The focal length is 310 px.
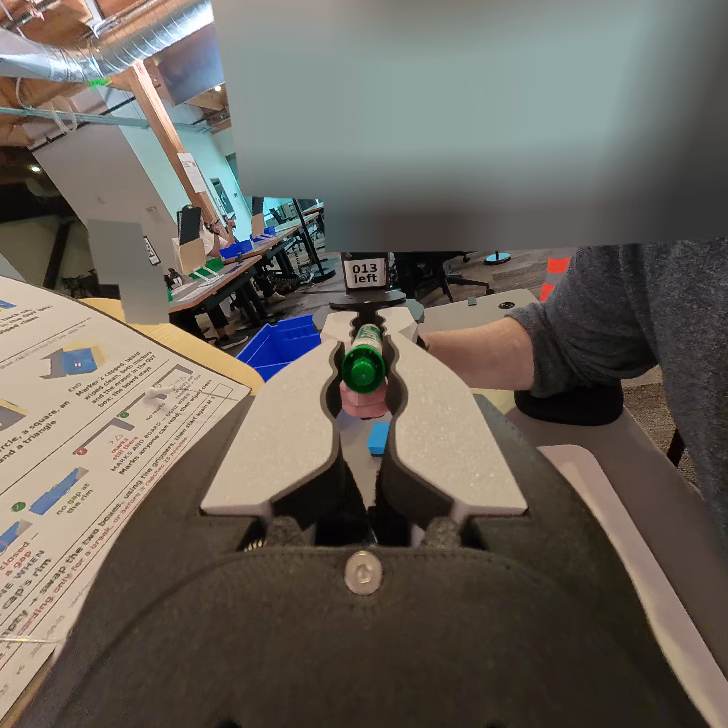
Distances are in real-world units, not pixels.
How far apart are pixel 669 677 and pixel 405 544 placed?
0.330 meters

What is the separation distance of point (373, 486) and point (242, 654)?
0.401 metres

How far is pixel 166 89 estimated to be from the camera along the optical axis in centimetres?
374.9

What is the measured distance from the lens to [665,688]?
0.041 meters

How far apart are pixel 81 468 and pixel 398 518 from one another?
30.8cm

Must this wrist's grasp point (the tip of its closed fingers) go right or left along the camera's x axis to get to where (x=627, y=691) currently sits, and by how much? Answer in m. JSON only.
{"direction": "right", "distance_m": 0.032}

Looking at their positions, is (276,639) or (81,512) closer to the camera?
(276,639)

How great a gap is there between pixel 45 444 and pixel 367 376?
29.2 centimetres

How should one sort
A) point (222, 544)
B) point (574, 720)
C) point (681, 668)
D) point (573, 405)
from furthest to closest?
point (573, 405) → point (681, 668) → point (222, 544) → point (574, 720)

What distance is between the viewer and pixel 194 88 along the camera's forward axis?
12.010ft

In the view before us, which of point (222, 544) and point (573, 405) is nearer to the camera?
point (222, 544)

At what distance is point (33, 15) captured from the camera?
2578 millimetres

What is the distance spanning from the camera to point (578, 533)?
0.058 metres

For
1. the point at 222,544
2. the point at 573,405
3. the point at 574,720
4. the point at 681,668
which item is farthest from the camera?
the point at 573,405

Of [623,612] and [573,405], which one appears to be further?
[573,405]

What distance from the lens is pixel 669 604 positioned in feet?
0.799

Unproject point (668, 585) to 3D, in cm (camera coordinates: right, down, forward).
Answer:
(25.2, 18.4, 25.3)

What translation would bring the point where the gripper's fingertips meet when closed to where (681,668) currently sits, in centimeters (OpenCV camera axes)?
(22.4, 22.5, 7.3)

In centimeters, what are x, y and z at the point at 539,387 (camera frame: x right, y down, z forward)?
(22.4, 3.0, 39.0)

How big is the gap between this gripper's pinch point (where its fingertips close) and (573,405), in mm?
393

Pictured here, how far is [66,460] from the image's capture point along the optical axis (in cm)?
24.4

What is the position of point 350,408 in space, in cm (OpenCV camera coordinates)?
(-1.2, 4.0, 27.8)

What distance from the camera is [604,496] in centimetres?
32.6

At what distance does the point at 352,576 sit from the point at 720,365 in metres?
0.287

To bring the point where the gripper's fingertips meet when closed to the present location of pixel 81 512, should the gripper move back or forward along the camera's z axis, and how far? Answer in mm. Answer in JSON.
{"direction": "forward", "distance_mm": 83}

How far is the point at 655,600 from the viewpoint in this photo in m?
0.248

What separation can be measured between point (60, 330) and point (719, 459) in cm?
58.5
